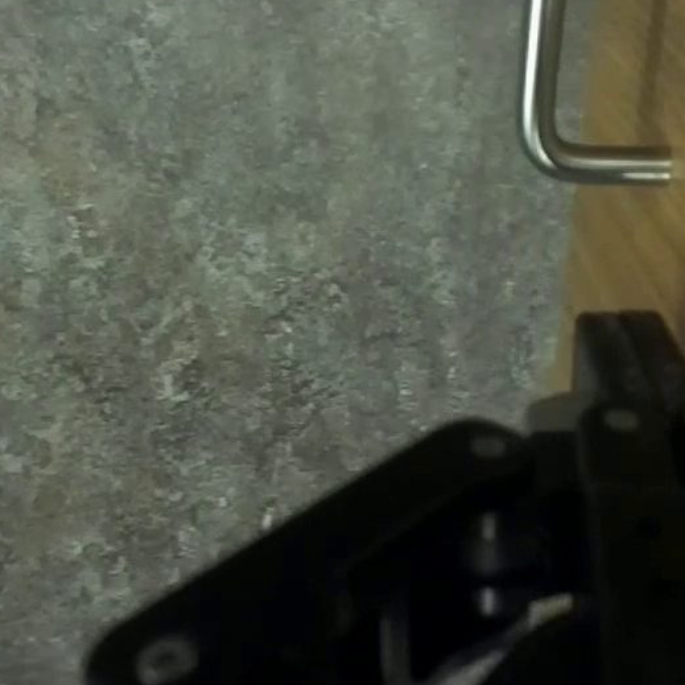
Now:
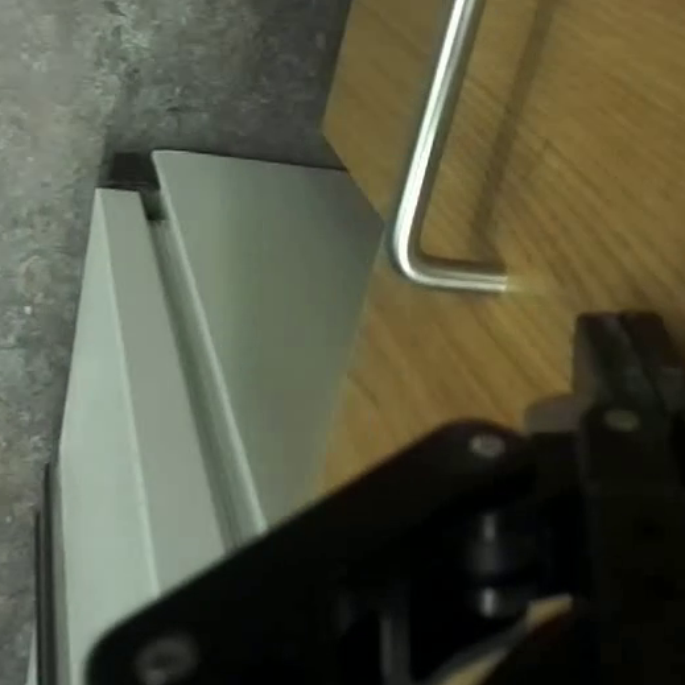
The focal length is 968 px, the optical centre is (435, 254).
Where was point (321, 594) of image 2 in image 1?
on the gripper
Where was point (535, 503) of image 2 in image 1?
on the gripper
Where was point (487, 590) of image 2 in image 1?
on the gripper
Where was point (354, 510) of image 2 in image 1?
on the gripper
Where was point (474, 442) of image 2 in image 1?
on the gripper
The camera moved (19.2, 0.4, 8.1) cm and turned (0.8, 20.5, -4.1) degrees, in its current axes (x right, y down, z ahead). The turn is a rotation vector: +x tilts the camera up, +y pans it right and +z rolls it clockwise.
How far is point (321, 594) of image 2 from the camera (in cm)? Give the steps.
Match in image 1: it moves with the camera, so can't triangulate
Depth by eye: about 9.5 cm
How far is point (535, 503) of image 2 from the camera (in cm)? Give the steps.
Match in image 1: it moves with the camera, so can't triangulate
Depth by eye: about 12.2 cm
